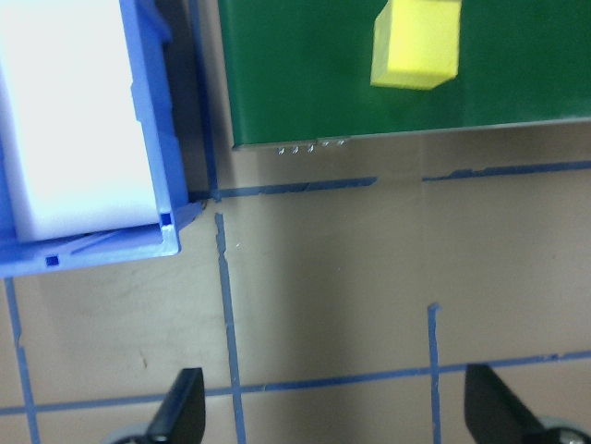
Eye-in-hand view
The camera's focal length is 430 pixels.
> Need depth of point x=560, y=416 from the camera.
Roughly 55.0cm from the viewpoint.
> Tell me the distance from the viewpoint to point x=223, y=304.
The depth is 51.5cm.
> Which is the closer of the two, point x=113, y=177 or point x=6, y=376?
Looks like point x=113, y=177.
> Estimate how far from the lens point x=354, y=263 is.
About 51.0cm from the camera.
> From where this photo was taken, how far away is point x=29, y=140?
I'd say 44.3cm.
> Report the point-to-point distance between point x=223, y=304 and point x=247, y=289.
Roughly 3.5cm.
> How far away from the viewer does point x=247, y=289 sit?
Approximately 51.3cm.
> If you measured straight from point x=6, y=376 to point x=29, y=140 with a ruler, what would you get?
Somewhere around 29.9cm.
